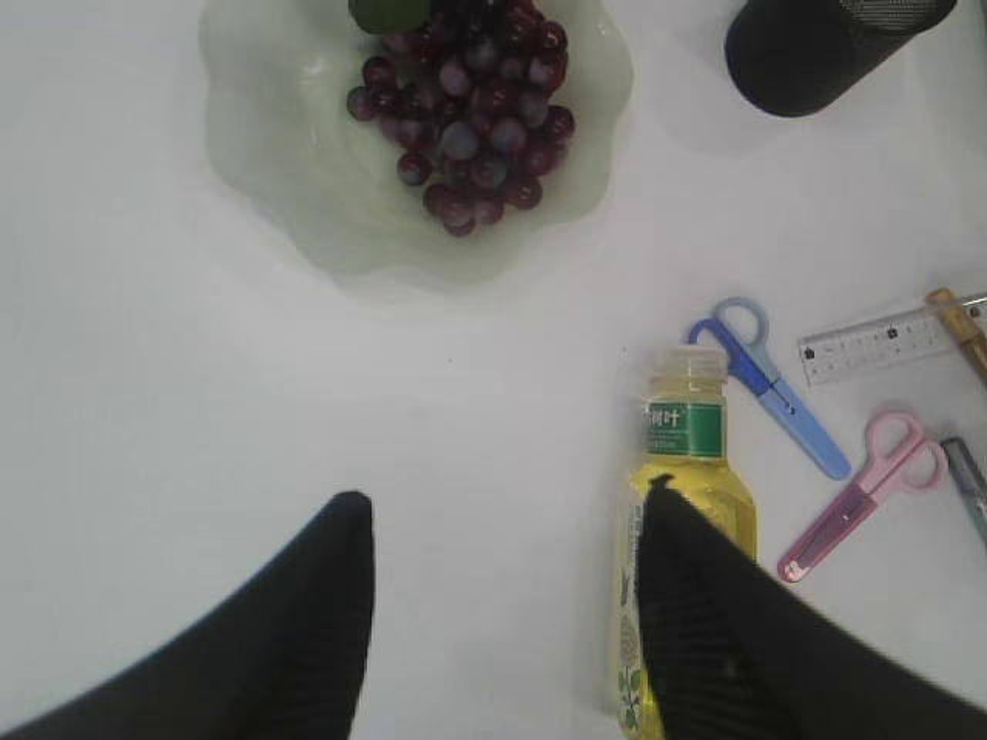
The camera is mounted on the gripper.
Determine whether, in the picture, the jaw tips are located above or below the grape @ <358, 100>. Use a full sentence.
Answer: In the picture, the jaw tips are below the grape @ <358, 100>.
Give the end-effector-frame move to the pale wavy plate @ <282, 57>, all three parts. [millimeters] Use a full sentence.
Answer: I can touch the pale wavy plate with my fingertips by moving 120 mm left, 69 mm up and 346 mm forward.
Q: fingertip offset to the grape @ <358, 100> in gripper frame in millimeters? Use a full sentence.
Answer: Relative to the jaws and in their own frame, the grape @ <358, 100> is 80 mm left, 48 mm up and 341 mm forward.
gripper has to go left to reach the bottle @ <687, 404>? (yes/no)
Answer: no
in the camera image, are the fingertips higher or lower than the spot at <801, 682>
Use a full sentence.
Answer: In the camera image, the fingertips appear higher than the spot at <801, 682>.
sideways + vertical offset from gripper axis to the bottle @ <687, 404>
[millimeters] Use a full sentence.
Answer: The in-plane displacement from the gripper axis to the bottle @ <687, 404> amounts to 96 mm right and 98 mm down.
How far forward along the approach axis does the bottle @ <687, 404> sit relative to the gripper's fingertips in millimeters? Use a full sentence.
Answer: The along-axis distance from the fingertips to the bottle @ <687, 404> works out to 257 mm.
